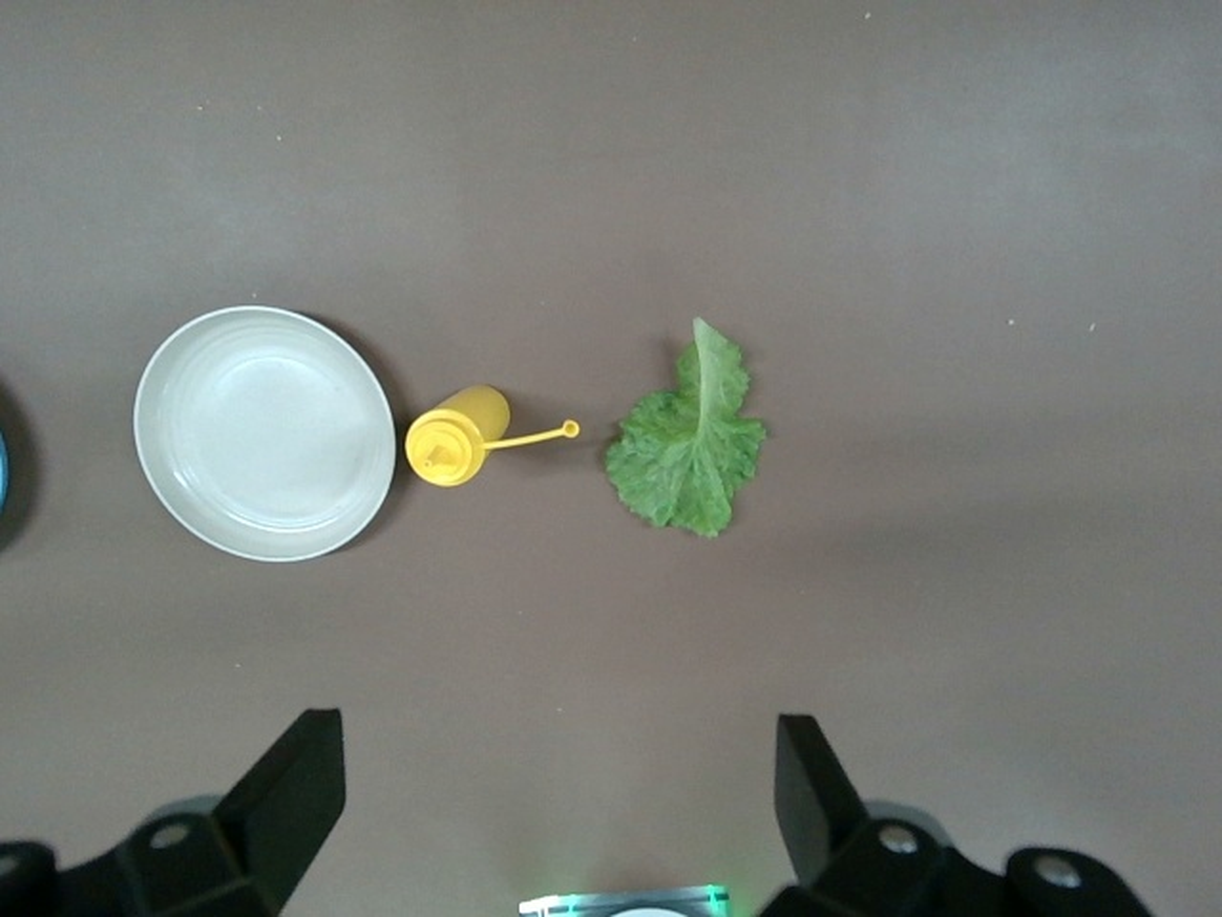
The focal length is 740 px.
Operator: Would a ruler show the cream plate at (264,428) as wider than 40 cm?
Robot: no
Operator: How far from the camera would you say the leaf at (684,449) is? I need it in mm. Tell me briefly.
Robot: The depth of the leaf at (684,449) is 570 mm.
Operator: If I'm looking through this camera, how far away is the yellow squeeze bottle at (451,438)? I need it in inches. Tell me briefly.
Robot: The yellow squeeze bottle at (451,438) has a depth from the camera of 17.0 in.
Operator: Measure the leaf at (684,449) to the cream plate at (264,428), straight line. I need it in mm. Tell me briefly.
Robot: Straight-line distance, the leaf at (684,449) to the cream plate at (264,428): 329 mm.
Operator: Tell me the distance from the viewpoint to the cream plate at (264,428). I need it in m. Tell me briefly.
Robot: In this image, the depth of the cream plate at (264,428) is roughly 0.577 m.
